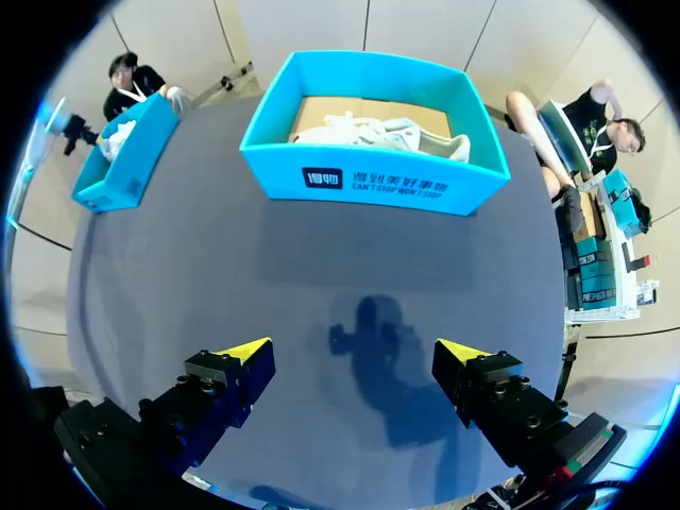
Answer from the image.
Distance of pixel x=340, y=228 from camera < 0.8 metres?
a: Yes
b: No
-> a
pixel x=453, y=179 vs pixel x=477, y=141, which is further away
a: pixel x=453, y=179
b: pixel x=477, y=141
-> b
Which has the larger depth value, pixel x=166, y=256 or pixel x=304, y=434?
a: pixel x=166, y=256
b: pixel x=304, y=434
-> a
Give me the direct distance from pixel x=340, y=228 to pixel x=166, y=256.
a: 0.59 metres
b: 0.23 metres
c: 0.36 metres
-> c
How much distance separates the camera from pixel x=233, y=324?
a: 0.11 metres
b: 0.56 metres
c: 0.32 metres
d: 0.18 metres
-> c
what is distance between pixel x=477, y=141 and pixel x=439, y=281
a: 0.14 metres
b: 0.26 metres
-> b
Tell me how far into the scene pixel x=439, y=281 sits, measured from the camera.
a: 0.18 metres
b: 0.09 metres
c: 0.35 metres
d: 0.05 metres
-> c
